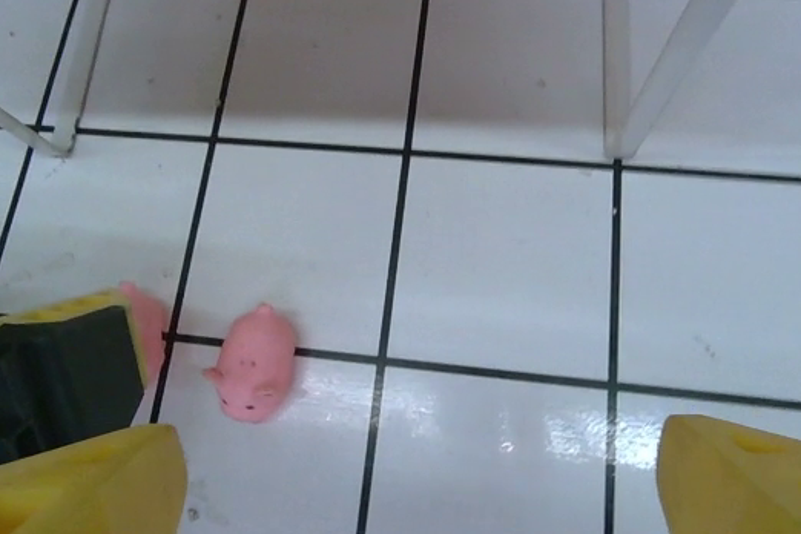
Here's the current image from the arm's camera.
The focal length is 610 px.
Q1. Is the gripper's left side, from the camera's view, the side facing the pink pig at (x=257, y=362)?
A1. yes

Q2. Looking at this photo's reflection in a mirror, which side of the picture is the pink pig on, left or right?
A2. right

